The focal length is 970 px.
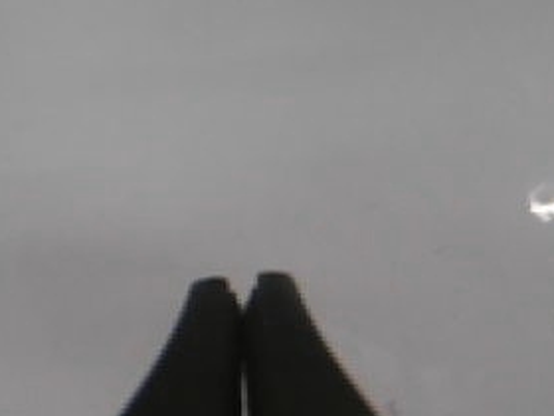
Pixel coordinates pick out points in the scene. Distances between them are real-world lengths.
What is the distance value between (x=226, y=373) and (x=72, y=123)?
13.8cm

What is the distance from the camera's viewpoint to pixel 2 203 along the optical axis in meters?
0.223

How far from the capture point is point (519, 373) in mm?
205

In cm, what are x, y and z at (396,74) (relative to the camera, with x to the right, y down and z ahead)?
(2.5, -2.8, 20.4)

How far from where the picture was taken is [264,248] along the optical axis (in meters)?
0.213

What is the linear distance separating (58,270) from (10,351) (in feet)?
0.072

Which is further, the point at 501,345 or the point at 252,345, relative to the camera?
the point at 501,345

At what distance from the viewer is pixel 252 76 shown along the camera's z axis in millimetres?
209

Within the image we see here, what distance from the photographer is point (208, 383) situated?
3.51 inches

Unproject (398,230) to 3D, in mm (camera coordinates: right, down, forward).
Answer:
(25, 5, 207)

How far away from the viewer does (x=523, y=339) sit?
20.4cm

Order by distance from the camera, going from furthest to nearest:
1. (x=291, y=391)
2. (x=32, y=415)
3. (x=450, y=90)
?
(x=32, y=415) → (x=450, y=90) → (x=291, y=391)

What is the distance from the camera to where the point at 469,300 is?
0.206 meters

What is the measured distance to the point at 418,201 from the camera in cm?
20.5

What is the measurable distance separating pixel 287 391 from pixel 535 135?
0.127m

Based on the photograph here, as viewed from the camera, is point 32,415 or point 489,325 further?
point 32,415

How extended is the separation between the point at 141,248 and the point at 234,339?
0.405 ft

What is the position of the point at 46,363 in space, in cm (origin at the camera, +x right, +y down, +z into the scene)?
(-5.2, 3.5, 22.4)

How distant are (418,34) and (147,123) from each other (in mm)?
63

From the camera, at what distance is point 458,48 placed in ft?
0.659

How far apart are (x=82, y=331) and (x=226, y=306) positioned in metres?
0.125

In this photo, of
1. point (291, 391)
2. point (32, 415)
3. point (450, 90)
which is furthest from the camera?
point (32, 415)

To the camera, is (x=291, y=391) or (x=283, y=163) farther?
(x=283, y=163)
